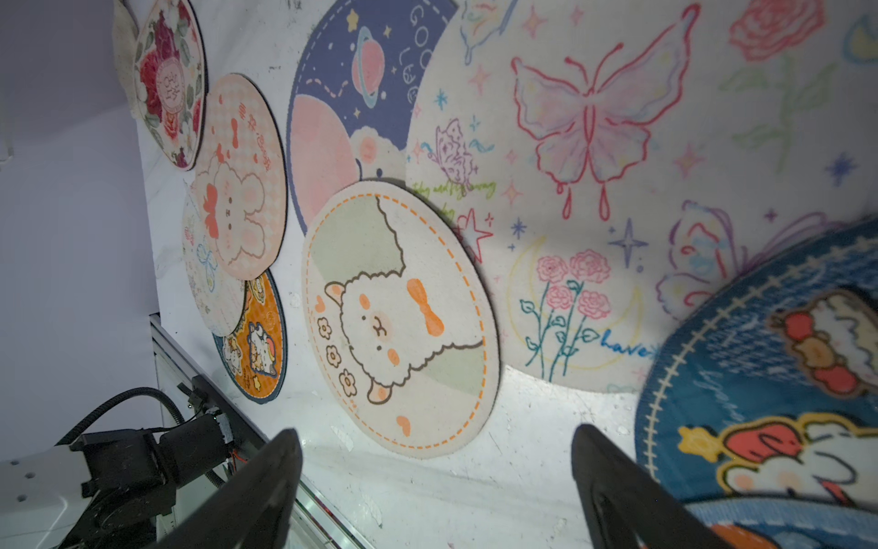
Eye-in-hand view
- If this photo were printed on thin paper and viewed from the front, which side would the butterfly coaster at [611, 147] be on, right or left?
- Right.
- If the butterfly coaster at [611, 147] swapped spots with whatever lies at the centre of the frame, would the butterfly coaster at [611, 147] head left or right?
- Left.
